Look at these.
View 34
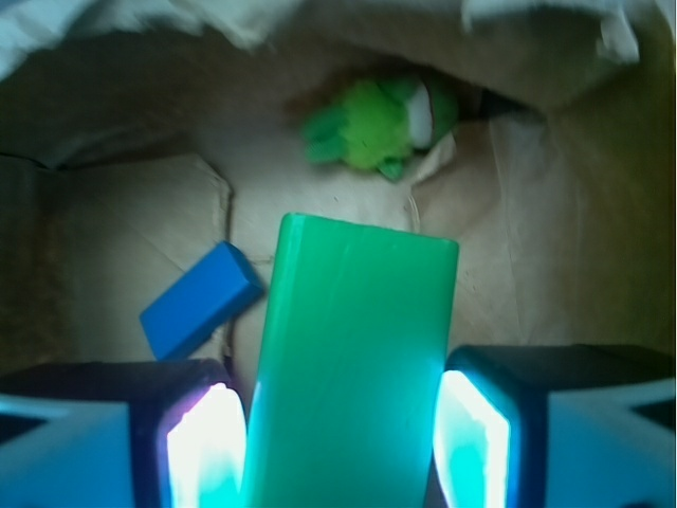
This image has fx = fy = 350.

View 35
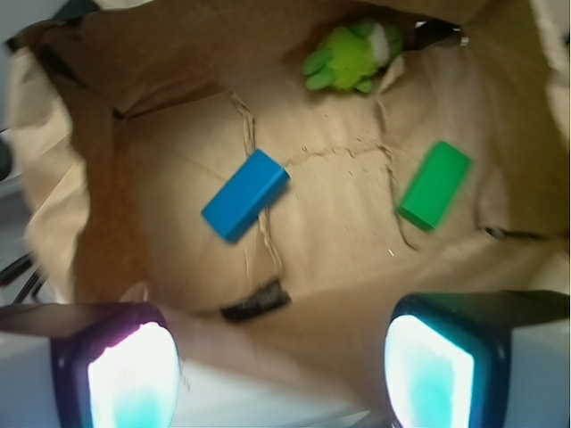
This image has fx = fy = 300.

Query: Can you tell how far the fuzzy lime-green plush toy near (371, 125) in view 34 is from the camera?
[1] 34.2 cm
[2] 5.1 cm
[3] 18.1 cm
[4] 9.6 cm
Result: [3] 18.1 cm
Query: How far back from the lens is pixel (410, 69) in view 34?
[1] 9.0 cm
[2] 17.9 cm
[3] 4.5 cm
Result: [2] 17.9 cm
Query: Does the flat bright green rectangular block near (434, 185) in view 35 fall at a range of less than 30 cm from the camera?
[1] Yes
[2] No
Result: [1] Yes
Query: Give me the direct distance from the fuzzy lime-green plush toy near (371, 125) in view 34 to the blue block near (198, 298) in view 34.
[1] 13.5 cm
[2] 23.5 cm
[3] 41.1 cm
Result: [1] 13.5 cm
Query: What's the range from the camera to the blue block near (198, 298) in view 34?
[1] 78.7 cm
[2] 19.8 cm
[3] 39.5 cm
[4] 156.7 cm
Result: [2] 19.8 cm
